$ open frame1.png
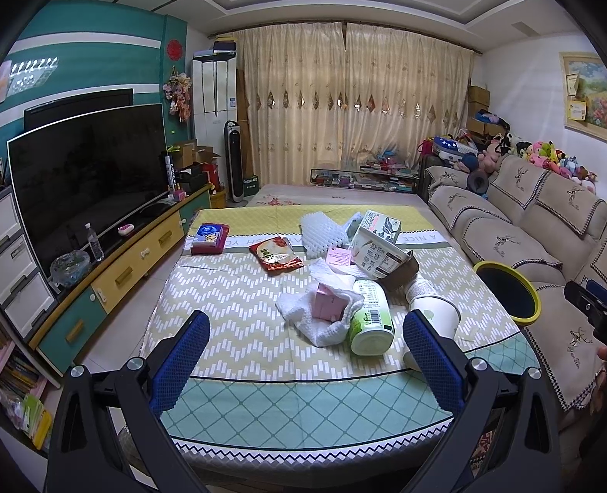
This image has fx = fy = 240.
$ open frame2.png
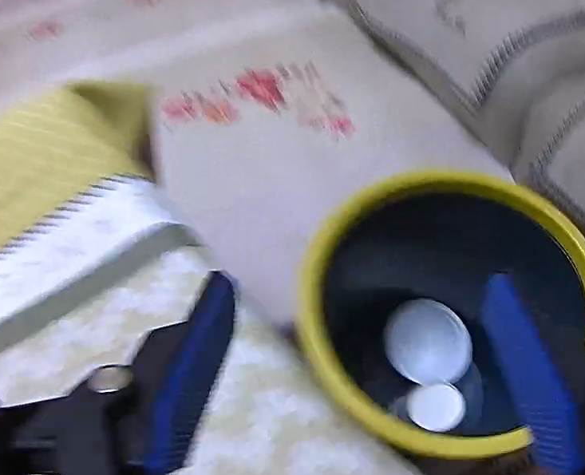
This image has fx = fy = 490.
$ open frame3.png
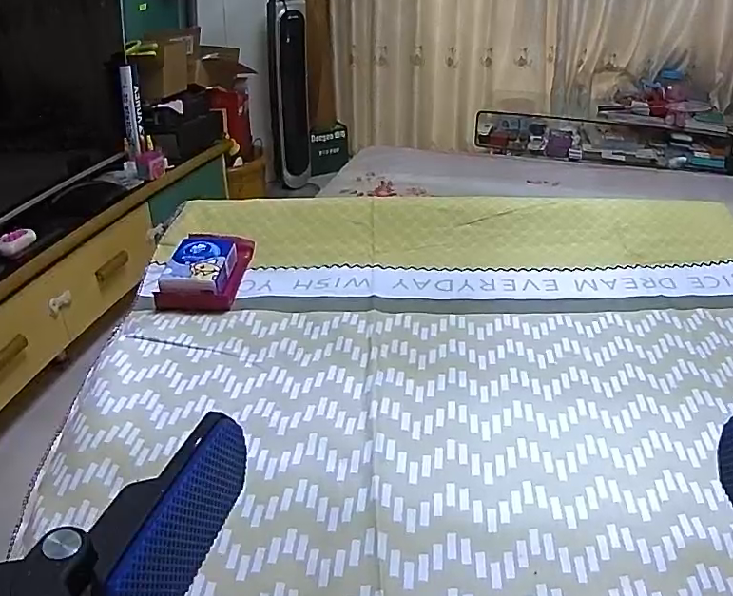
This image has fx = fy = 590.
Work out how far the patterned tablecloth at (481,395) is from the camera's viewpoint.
14.7 in
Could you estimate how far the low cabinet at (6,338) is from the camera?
53.5 in
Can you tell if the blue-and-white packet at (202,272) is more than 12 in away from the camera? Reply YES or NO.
YES
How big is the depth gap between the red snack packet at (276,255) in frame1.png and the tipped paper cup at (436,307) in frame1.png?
7.2 in
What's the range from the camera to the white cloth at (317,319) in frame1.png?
12.8 in
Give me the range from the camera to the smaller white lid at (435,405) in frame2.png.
17.4 in
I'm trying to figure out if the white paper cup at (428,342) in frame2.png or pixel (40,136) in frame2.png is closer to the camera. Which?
pixel (40,136) in frame2.png
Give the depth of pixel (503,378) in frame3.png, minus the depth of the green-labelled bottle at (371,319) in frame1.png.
4.8 in
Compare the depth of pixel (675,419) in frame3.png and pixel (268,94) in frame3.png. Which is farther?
pixel (268,94) in frame3.png
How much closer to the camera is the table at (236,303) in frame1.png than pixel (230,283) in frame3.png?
5.9 in
